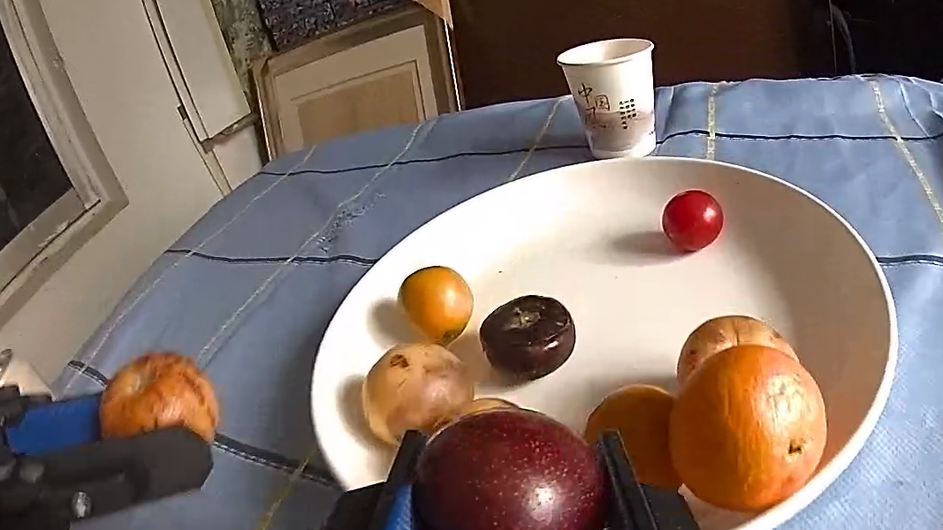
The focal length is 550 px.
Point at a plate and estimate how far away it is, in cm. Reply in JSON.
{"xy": [777, 210], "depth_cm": 25.8}
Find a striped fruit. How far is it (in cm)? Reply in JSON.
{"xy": [160, 393], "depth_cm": 13.1}
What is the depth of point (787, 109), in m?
0.401
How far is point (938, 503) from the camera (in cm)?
14.3
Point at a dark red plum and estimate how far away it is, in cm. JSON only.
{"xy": [512, 506], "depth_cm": 9.4}
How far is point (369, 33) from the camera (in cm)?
123.8
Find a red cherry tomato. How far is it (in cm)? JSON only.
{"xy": [693, 221], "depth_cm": 26.6}
